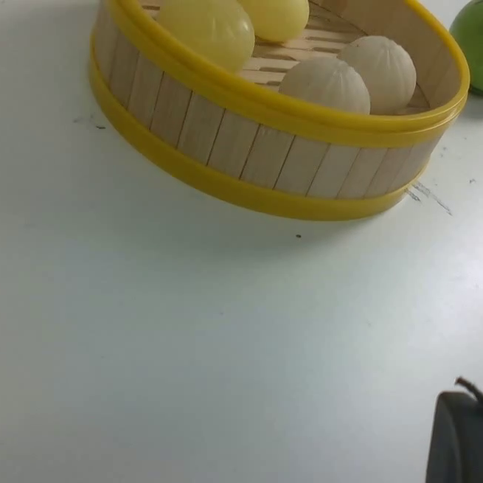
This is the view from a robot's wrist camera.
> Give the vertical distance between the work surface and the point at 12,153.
about 0.0 cm
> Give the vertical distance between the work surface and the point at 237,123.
about 4.6 cm
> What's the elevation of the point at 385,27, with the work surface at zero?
about 4.4 cm
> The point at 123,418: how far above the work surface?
about 0.0 cm
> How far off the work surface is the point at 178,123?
about 3.0 cm
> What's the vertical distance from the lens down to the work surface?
about 22.5 cm
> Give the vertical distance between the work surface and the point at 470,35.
about 4.7 cm
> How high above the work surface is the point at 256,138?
about 4.2 cm
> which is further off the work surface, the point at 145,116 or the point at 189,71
the point at 189,71
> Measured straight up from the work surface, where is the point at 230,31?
about 5.7 cm
